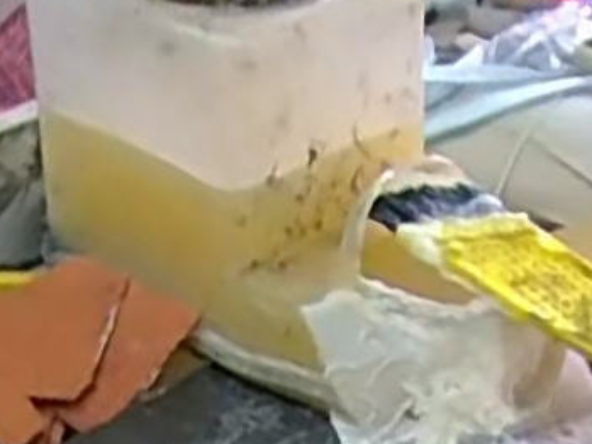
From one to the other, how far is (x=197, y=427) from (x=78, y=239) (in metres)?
0.12

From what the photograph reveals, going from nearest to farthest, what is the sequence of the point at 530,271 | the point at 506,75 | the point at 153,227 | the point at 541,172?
the point at 530,271
the point at 153,227
the point at 541,172
the point at 506,75

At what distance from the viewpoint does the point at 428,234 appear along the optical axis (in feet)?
1.28

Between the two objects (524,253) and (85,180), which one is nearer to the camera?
(524,253)

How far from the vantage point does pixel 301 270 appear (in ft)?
1.38

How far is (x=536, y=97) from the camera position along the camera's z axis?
0.61m

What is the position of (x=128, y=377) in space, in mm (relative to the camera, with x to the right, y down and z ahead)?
(-59, 54, 432)

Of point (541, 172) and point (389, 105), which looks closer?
point (389, 105)

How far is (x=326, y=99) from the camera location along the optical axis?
42.8 centimetres

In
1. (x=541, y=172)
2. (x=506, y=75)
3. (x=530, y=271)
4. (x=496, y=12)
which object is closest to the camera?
(x=530, y=271)

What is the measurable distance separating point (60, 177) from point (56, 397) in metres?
0.10

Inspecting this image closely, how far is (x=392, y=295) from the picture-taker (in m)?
0.38

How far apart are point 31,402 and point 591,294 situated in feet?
0.63

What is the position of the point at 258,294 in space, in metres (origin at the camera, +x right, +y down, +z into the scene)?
(-0.012, 0.024, 0.411)

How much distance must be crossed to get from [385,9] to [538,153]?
15.4 centimetres

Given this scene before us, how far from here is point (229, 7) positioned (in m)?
0.42

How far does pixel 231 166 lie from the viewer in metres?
0.41

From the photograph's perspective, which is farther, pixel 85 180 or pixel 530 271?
pixel 85 180

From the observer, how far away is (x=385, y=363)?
38.1 cm

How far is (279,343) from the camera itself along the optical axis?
41.4 centimetres

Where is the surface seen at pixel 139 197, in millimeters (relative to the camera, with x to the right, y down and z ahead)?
(-57, -9, 447)

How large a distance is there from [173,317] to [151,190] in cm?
4.6

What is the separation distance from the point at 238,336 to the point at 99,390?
2.09 inches
